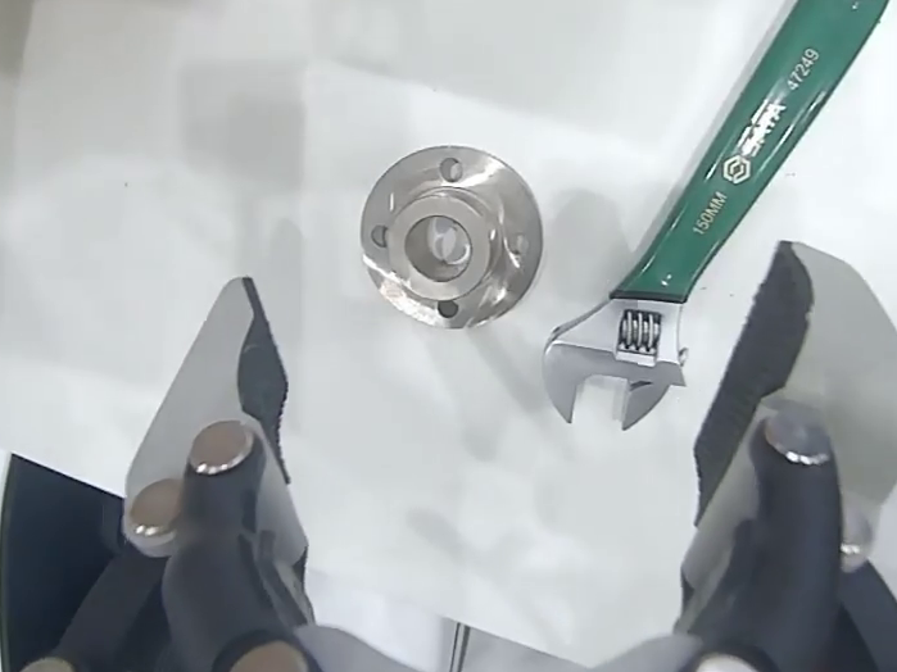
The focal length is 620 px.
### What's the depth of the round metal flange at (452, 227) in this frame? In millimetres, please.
Maybe 186 mm.

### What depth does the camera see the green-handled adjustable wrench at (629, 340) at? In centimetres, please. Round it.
About 18 cm from the camera.

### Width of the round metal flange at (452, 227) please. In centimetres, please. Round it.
Around 6 cm across.

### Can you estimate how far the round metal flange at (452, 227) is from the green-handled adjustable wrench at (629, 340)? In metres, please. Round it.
About 0.06 m.

